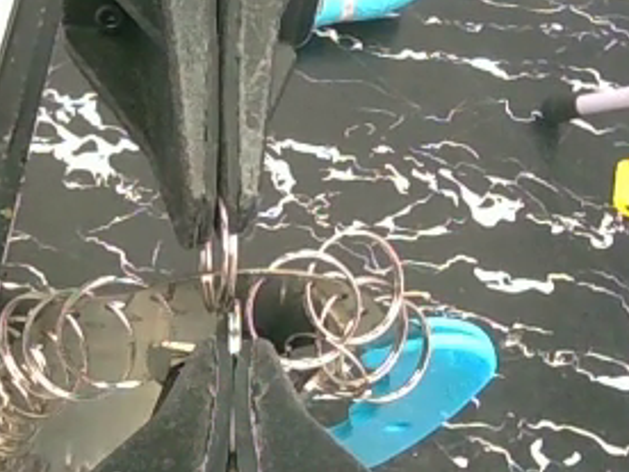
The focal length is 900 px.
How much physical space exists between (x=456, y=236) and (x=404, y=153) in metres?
0.066

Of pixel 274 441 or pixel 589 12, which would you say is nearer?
pixel 274 441

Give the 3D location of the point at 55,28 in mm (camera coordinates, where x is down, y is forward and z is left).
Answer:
(-133, 565, 167)

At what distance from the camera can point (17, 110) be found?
526 millimetres

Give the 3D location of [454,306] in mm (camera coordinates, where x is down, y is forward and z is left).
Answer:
(42, 540, -82)

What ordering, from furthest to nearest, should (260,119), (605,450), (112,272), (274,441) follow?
(605,450), (112,272), (260,119), (274,441)

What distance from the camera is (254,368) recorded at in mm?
128

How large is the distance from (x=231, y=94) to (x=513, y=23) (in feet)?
1.887

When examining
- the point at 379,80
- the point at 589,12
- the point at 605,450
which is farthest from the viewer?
the point at 589,12

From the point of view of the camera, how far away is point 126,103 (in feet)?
0.603

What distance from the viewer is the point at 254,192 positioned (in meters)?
0.152

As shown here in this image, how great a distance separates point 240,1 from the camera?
15.5 cm

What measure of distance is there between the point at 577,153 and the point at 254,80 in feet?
1.704

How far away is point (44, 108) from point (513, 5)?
37.1 centimetres

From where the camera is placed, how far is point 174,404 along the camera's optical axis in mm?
111

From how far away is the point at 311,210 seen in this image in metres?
0.545

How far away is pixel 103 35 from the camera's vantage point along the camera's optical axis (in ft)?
0.635

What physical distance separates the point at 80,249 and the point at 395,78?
0.257m

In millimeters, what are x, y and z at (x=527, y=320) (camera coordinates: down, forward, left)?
(51, 550, -127)

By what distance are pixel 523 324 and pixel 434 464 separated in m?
0.112

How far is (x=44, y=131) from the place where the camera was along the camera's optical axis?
1.707ft

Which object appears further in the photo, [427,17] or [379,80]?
[427,17]

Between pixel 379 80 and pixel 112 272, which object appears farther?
pixel 379 80
